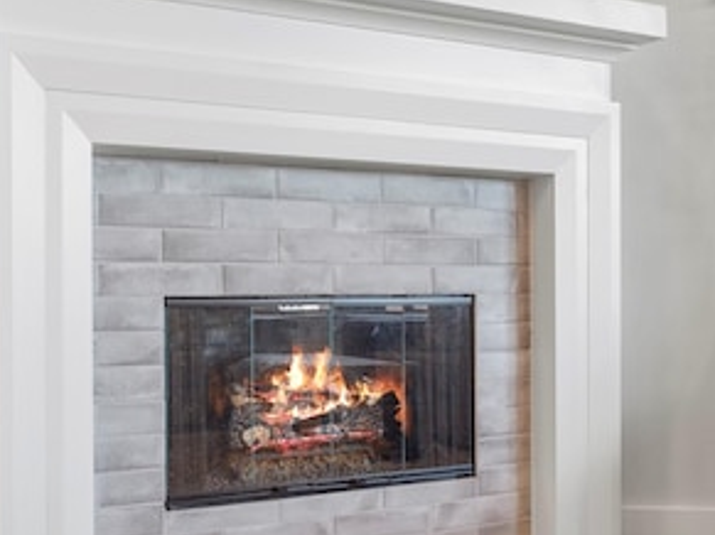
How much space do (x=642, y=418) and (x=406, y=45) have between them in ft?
4.29

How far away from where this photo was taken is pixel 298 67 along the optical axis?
94.9 inches

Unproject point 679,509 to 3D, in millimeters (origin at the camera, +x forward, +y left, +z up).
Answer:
(3059, -917, -691)

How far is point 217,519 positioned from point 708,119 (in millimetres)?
1789

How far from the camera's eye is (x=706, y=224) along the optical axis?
308 cm

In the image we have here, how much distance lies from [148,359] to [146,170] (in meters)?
0.42

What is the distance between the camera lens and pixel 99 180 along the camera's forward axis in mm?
2276

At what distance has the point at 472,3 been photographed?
2.53 m

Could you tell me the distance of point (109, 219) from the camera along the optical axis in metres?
2.29

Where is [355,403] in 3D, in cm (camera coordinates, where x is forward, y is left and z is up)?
(267, 1, -34)

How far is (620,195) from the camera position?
3.00 m

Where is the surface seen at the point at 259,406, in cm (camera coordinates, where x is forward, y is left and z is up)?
(253, 24, -33)

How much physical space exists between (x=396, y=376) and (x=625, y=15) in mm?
1096

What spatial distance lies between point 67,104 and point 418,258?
3.27ft

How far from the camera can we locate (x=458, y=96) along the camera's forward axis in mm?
2623

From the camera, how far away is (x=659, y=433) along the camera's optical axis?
10.1 ft

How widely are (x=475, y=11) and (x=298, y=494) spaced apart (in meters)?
1.23

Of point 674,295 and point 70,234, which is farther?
point 674,295

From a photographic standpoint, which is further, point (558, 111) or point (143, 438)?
point (558, 111)

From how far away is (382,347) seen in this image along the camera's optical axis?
270 cm

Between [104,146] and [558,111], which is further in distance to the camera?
[558,111]
